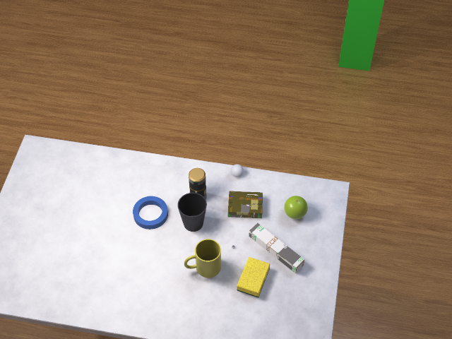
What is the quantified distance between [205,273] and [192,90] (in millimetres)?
1589

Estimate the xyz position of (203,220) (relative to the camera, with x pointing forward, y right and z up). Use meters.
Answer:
(2.459, -0.071, -0.159)

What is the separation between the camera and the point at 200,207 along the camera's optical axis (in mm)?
2476

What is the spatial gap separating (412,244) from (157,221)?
1.292m

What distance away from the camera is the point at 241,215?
2.508 metres

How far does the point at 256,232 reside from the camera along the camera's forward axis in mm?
2443

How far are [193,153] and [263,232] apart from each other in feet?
3.911

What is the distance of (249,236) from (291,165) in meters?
1.105

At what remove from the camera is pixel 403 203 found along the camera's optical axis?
11.202 ft

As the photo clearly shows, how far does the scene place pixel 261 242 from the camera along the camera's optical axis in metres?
2.436

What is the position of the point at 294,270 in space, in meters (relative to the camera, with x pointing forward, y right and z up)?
(2.387, 0.208, -0.304)

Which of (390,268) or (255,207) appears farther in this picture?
(390,268)

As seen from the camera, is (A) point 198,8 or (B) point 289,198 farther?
(A) point 198,8

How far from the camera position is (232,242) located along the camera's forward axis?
2.464 m

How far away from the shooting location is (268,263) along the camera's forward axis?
93.85 inches

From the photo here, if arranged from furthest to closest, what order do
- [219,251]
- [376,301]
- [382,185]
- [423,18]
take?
1. [423,18]
2. [382,185]
3. [376,301]
4. [219,251]

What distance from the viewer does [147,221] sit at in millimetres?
2482

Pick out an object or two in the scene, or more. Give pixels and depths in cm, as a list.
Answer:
- can (198, 181): 244.2 cm
